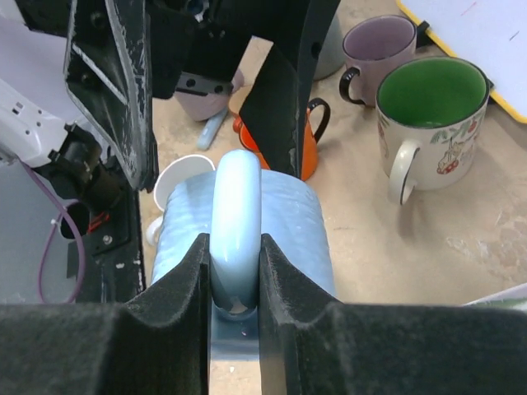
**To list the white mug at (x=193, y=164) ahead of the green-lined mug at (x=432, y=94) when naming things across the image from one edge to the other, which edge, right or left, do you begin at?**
left

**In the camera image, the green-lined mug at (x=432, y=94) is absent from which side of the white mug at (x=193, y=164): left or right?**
left

